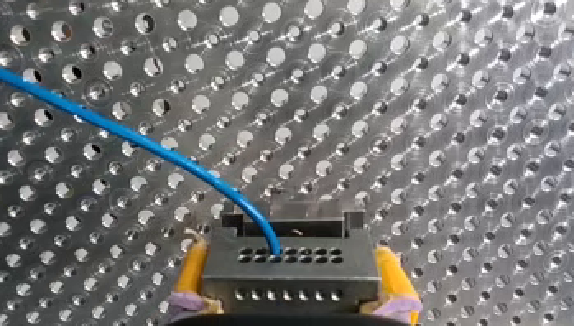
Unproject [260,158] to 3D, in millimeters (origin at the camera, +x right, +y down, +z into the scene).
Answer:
(-14, -2, 264)

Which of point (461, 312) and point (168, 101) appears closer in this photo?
point (168, 101)

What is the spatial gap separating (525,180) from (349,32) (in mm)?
126

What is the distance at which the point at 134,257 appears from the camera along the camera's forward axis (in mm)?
282

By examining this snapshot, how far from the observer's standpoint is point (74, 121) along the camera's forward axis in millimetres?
255

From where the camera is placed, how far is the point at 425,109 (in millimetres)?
255

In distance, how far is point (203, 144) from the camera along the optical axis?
0.260 metres

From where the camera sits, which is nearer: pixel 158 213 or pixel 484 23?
pixel 484 23

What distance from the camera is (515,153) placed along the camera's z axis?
266mm

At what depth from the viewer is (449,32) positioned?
24.3 centimetres

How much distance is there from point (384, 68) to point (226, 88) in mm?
79

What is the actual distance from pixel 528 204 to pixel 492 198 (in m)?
0.022

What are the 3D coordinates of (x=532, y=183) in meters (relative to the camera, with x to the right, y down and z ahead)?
(0.133, 0.011, 0.271)

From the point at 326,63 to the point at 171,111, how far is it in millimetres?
82

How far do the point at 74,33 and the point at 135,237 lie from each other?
0.112 metres

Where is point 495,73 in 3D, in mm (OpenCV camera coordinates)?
(104, -44, 250)

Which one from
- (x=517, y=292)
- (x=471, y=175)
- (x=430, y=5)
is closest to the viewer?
(x=430, y=5)

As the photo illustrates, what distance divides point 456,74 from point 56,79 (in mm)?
198

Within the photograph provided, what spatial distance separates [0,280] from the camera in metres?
0.287

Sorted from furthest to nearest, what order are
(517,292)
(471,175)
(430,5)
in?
(517,292)
(471,175)
(430,5)

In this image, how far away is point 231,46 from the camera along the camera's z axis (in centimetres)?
24.4

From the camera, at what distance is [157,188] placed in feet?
0.880

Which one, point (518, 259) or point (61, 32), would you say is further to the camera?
point (518, 259)
